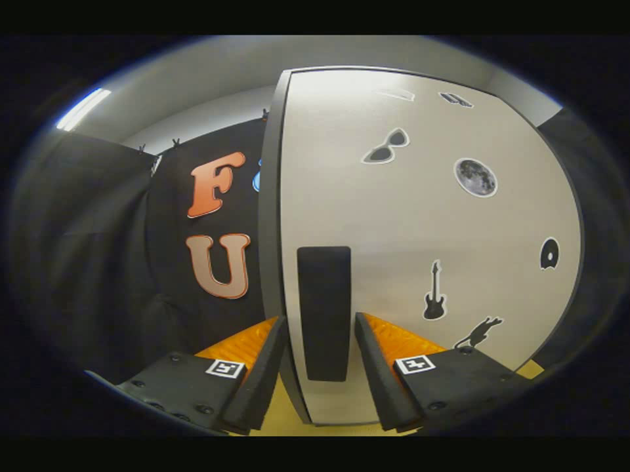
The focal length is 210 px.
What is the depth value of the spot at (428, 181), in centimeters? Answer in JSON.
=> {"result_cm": 14.8}
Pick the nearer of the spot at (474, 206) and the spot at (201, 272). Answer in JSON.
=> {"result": "spot at (474, 206)"}
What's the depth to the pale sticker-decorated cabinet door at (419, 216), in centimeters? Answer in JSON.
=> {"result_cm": 15.0}
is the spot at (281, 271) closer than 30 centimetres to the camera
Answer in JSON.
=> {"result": true}
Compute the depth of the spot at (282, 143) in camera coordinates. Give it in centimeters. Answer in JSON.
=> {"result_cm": 16.4}
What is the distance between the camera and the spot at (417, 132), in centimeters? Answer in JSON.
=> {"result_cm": 15.1}
